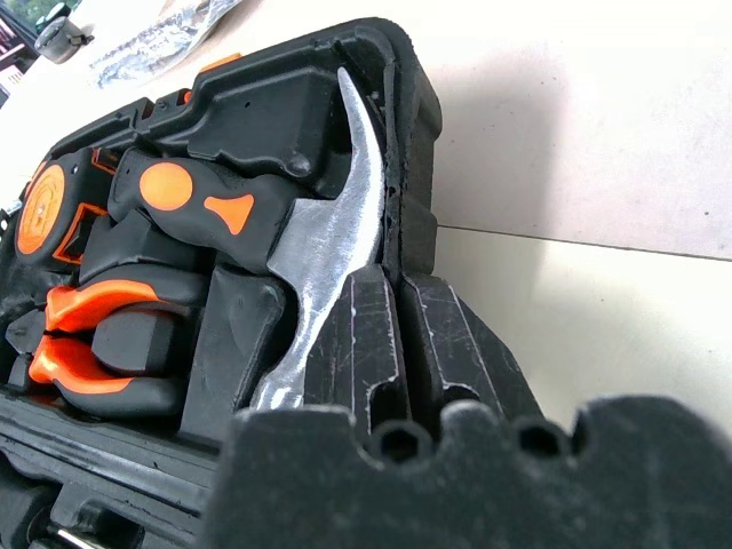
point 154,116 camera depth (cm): 17.4
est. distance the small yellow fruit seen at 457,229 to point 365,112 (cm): no small yellow fruit in this image
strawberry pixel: not in this picture
